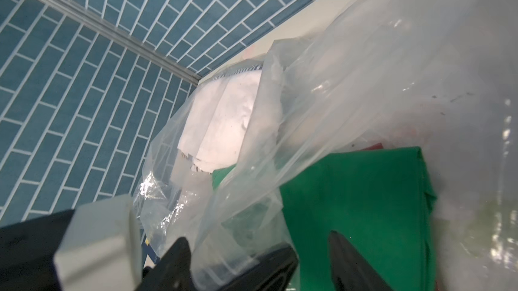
How much more must the gripper move forward for its fingers to be level with the green folded garment at [359, 205]? Reply in plain English.
The green folded garment at [359, 205]: 8.1 cm.

Say whether the arm needs to shift left or right to align with the green folded garment at [359, 205]. Reply in plain English.
Right, judging by the image.

